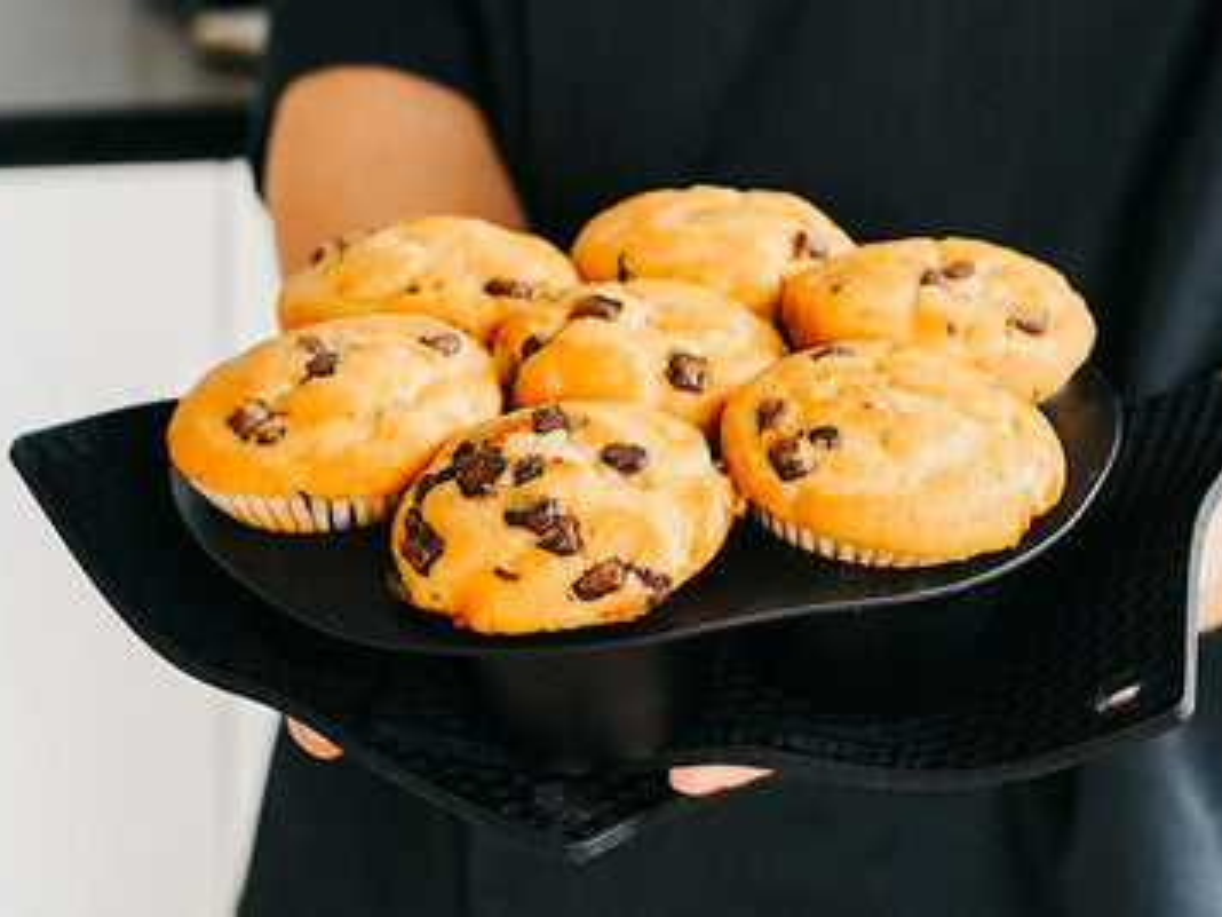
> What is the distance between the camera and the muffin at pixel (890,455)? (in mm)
758
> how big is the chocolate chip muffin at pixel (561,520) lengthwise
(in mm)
76
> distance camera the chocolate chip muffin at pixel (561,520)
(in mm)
729
